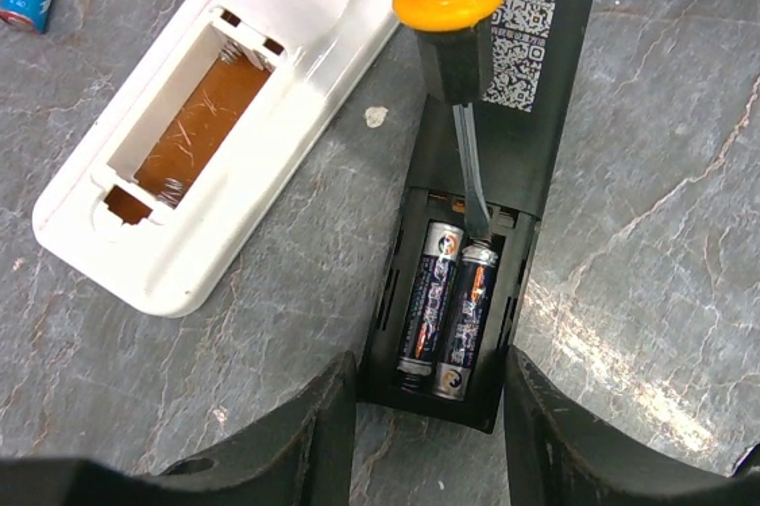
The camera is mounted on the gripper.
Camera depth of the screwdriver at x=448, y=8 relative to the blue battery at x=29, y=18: closer.
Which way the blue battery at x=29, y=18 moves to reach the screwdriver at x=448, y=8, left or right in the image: right.
